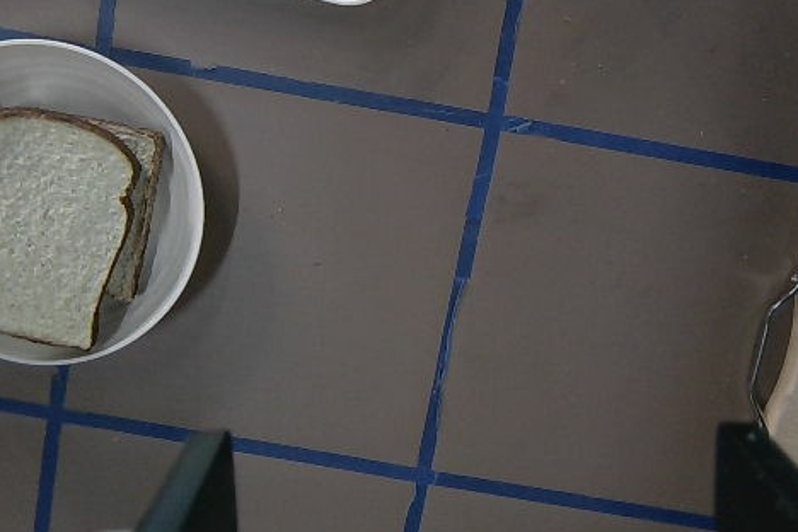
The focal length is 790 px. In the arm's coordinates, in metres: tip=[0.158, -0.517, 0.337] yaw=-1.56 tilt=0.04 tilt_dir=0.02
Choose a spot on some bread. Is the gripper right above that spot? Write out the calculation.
Bread: pixel (29, 222)
Where the gripper would land: (432, 211)
Gap right in the image ≈ -0.236 m
Gap up in the image ≈ 0.005 m
Image right, in the arm's axes = (cos(yaw), sin(yaw)) = (cos(-1.56), sin(-1.56)) = (0.011, -1.000)
Image up, in the arm's axes = (-sin(yaw), cos(yaw)) = (1.000, 0.011)
Move = gap right × image right + gap up × image up = -0.236 × (0.011, -1.000) + 0.005 × (1.000, 0.011) = (0.002, 0.236) m
New position = tip + move = (0.158, -0.517) + (0.002, 0.236) = (0.160, -0.281) m
Distance to move = √(0.002² + 0.236²) = 0.236 m
Lined up (within 0.02 m)? 0.236 ≥ 0.02, so no
